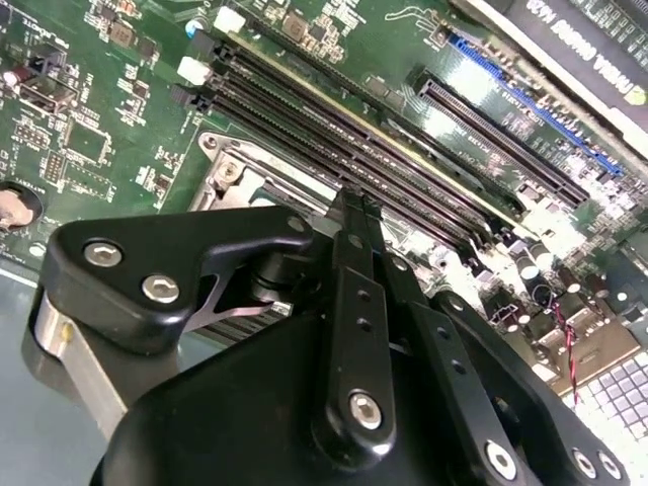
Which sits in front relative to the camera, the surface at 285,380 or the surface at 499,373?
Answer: The surface at 285,380
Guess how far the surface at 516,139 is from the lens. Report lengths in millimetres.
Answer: Approx. 159 millimeters
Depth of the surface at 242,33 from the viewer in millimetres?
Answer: Approx. 131 millimeters
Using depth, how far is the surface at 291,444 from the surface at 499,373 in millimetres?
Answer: Approx. 60 millimeters
